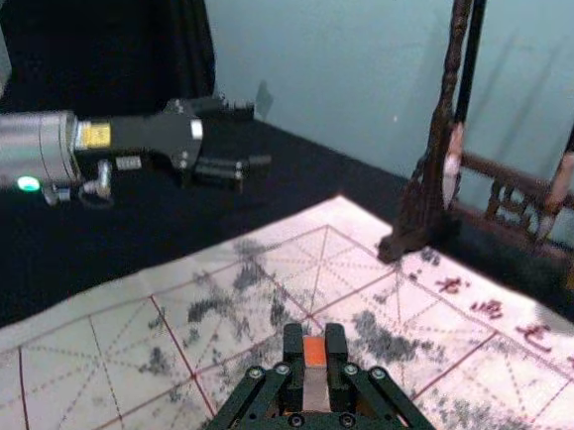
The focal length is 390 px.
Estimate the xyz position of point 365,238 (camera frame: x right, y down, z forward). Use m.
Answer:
(0.081, 0.024, 0.405)

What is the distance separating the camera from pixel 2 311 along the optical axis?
0.334 m

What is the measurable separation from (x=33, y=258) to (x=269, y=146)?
37.9cm

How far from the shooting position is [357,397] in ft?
0.426

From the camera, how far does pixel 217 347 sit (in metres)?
0.292

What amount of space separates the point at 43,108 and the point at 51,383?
662 mm

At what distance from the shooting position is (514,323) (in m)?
0.291

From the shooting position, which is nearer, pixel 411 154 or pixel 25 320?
pixel 25 320

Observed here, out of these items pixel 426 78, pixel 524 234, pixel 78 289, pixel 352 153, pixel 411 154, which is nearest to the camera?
pixel 524 234

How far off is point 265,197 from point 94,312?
0.780 feet

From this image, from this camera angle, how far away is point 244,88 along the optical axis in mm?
813

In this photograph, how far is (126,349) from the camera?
0.293 meters

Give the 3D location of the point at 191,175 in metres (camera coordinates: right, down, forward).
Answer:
(-0.073, -0.030, 0.302)

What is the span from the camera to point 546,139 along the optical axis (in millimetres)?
367

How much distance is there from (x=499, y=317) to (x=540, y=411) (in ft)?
0.257

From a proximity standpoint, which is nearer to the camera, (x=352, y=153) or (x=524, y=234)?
(x=524, y=234)

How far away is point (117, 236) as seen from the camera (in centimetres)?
43.1

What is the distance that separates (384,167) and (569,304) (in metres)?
0.300

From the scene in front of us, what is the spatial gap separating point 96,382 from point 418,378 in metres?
0.218

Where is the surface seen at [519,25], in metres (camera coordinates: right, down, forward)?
(0.219, -0.179, 0.357)

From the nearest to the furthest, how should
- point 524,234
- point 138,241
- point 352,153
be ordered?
point 524,234 → point 138,241 → point 352,153

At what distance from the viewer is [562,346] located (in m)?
0.270

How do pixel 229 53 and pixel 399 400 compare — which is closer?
pixel 399 400
